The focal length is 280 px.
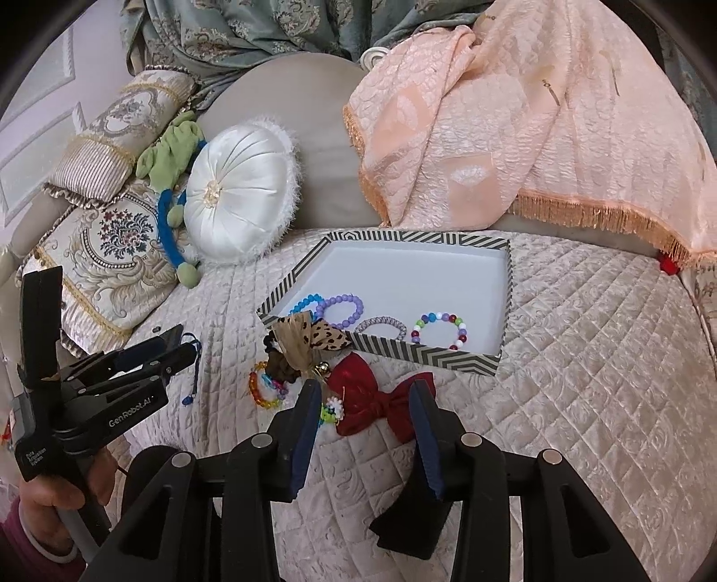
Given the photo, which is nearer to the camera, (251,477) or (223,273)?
(251,477)

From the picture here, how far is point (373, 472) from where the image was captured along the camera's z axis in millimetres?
222

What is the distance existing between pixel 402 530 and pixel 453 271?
1.141 ft

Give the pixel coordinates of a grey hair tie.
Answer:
[383,326]

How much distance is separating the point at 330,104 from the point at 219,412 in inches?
25.11

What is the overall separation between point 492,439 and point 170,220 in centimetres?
87.3

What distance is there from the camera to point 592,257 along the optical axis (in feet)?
1.14

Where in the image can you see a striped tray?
[430, 356]

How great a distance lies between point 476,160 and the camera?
395 millimetres

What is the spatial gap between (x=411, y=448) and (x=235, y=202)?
1.936ft

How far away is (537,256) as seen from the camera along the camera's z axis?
38.5 cm

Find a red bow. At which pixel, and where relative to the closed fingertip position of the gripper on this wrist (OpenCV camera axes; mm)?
(378, 399), offset (16, 43, 129)

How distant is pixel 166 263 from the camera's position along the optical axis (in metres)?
0.62

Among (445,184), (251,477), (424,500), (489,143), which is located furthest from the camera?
(445,184)

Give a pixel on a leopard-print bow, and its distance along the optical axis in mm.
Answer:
(314, 339), 284 mm

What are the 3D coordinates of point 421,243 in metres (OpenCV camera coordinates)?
(0.102, -0.125, 0.449)

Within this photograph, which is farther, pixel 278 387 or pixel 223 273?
pixel 223 273

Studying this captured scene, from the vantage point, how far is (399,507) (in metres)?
0.17

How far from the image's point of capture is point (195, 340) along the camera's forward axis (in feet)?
1.36

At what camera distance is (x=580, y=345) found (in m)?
0.25

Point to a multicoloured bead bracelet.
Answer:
[439, 330]

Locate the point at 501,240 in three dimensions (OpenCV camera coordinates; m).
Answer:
(0.216, -0.119, 0.375)
